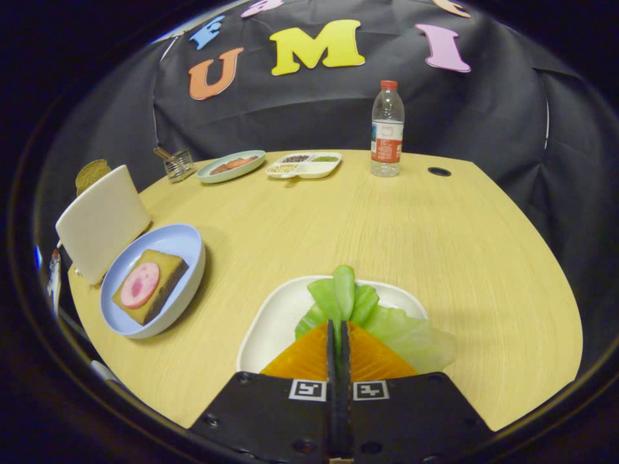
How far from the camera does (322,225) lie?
284mm

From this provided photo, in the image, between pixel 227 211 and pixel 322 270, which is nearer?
pixel 322 270

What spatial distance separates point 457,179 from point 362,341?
460 mm

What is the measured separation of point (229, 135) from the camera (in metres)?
0.791

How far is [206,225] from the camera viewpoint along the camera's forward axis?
343 millimetres

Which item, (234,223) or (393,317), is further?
(234,223)

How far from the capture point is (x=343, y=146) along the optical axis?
27.83 inches

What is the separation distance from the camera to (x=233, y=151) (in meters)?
0.845

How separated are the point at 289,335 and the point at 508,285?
0.228m

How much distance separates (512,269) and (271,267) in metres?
0.286

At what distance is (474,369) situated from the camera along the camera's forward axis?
82 mm

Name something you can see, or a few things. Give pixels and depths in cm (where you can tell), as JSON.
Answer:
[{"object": "leafy greens", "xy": [380, 316], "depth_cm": 14.4}, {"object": "pink round slice", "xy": [140, 285]}, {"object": "water bottle", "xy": [387, 129]}, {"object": "divided white dish", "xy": [305, 166], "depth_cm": 47.3}, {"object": "small wire holder", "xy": [178, 164]}, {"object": "white toaster", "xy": [102, 219]}]

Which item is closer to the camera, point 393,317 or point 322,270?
point 393,317

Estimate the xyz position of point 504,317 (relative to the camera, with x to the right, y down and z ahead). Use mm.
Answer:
(173, 92, 108)

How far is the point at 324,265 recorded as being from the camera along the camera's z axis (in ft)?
0.713

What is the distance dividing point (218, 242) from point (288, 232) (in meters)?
0.109

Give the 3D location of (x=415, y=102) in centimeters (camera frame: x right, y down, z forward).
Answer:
(33.1, -52.0, 50.1)

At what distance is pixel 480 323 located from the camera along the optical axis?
11.6 cm
